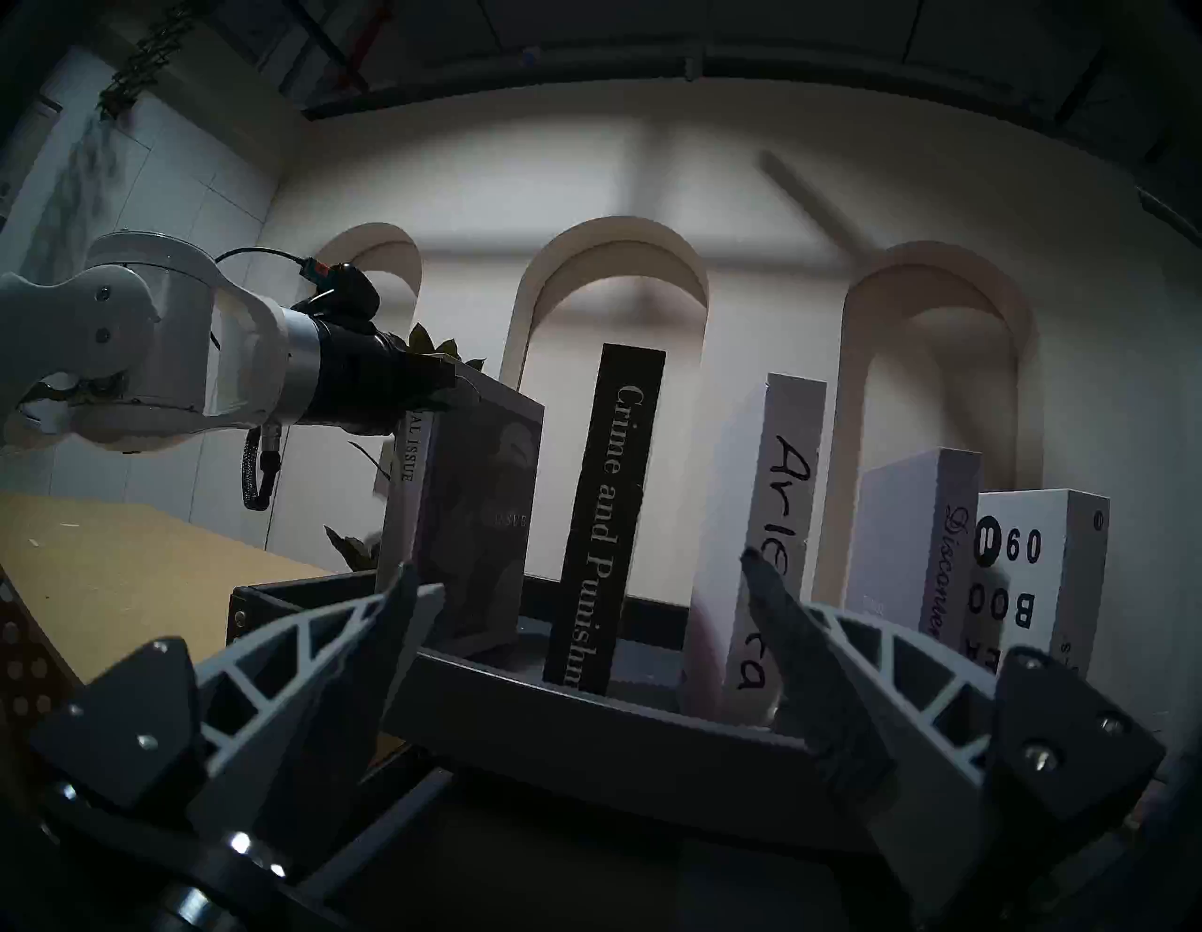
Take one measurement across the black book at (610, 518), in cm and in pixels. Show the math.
True size ~ 4.0 cm
Endpoints: (572, 512), (637, 523)
Size in pixels = sqrt((637 - 572)**2 + (523 - 512)**2) = 66 px
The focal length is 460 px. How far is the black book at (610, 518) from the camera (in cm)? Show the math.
Distance = focal length * true size / size in pixels = 460 * 4.0 / 66 = 27.9 cm
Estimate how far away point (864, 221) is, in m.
1.614
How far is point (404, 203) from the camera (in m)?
2.108
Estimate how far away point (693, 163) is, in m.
1.801
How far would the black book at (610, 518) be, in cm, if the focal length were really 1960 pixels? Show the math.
Distance = focal length * true size / size in pixels = 1960 * 4.0 / 66 = 118.8 cm
